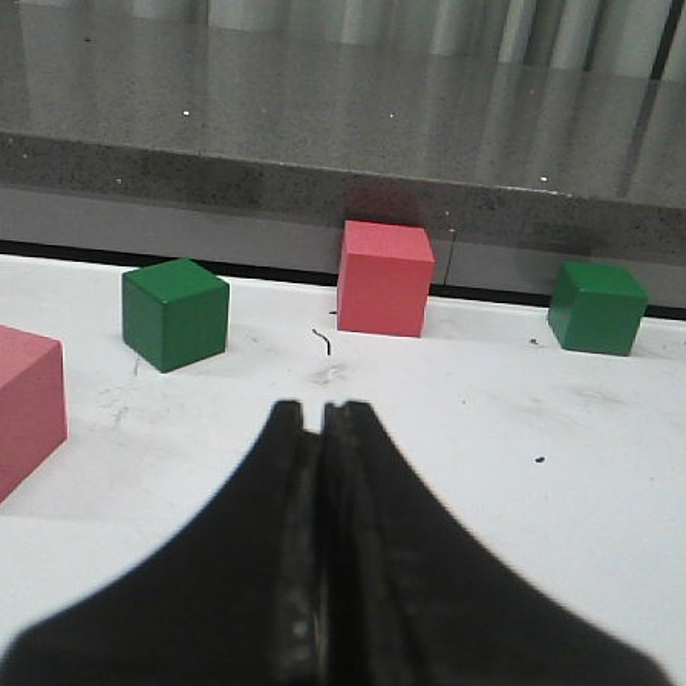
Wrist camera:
[request] For this image, determine the depth of the green cube seen at <173, 302>.
[reply] About 0.439 m
[request] I'm wondering whether the green cube seen at <173, 302> is less wide than 0.1 m.
[reply] Yes
